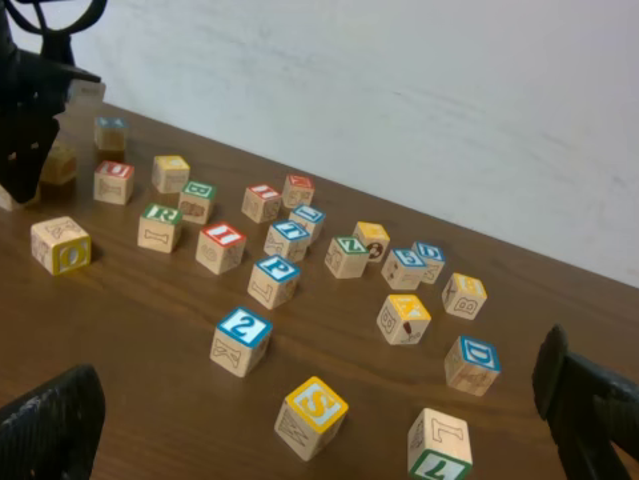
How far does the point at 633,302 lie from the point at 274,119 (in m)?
0.535

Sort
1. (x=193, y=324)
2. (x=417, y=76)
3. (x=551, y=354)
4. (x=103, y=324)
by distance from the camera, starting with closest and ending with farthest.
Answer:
(x=551, y=354) → (x=103, y=324) → (x=193, y=324) → (x=417, y=76)

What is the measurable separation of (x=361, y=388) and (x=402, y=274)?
0.467 feet

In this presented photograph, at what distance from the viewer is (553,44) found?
1.606 feet

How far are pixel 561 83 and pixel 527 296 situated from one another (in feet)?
0.826

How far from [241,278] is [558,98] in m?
0.426

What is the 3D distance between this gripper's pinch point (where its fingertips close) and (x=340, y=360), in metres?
0.246

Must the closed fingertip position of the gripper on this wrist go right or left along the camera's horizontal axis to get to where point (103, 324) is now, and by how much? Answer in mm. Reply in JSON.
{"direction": "left", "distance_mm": 148}

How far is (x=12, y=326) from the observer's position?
0.901ft

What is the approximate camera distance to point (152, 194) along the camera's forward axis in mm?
455

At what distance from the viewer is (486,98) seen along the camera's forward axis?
0.528 meters

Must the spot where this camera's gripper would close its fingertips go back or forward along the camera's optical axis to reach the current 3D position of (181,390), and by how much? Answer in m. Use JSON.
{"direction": "forward", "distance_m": 0.178}

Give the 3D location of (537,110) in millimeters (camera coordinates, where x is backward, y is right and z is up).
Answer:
(-524, 263, 157)

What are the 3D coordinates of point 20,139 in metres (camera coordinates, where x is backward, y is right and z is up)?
(-0.318, -0.225, 0.076)

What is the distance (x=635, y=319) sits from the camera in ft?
1.742

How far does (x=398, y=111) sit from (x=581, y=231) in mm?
294

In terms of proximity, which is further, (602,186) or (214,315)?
(602,186)

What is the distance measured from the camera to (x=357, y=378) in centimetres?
32.4

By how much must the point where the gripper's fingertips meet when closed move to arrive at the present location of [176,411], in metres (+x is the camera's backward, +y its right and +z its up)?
(-0.165, -0.085, -0.069)

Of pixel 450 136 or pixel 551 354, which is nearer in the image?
pixel 551 354

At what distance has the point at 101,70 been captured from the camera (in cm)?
60.5

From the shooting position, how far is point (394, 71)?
1.754 feet

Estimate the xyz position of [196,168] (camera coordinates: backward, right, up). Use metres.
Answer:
(-0.531, -0.152, 0.088)

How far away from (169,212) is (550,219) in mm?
487

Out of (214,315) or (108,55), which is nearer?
(214,315)

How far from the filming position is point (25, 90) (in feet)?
1.026

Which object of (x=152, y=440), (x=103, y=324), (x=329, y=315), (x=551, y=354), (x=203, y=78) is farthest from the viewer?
(x=203, y=78)
